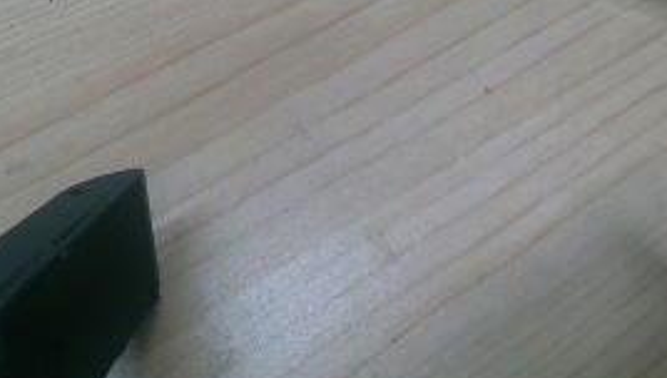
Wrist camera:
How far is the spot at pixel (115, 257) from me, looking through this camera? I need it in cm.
That's 8 centimetres.
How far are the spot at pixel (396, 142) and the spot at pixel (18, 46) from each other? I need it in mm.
roughly 88 millimetres
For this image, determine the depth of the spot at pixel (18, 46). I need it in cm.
The depth is 12 centimetres.
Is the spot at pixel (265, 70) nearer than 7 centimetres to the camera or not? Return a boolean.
False
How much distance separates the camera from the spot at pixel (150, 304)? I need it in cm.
The camera is 9 centimetres from the spot at pixel (150, 304).
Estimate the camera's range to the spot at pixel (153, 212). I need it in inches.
The spot at pixel (153, 212) sits about 4 inches away.
